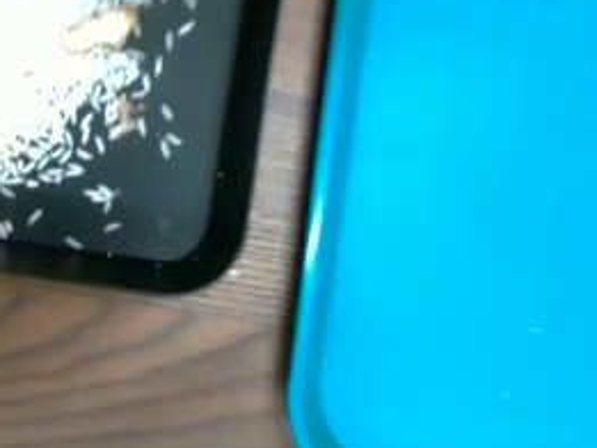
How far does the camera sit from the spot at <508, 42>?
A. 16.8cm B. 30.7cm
B.
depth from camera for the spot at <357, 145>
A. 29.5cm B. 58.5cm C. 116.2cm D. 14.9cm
A.
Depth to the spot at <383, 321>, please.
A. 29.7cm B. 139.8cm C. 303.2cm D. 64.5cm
A.
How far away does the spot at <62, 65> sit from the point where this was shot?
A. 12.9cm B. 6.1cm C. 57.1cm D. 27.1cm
D.
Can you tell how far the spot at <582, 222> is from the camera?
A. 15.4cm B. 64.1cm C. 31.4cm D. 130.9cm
C.
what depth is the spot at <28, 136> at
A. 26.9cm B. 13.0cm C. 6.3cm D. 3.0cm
A.
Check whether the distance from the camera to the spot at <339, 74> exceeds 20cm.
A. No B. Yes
B.
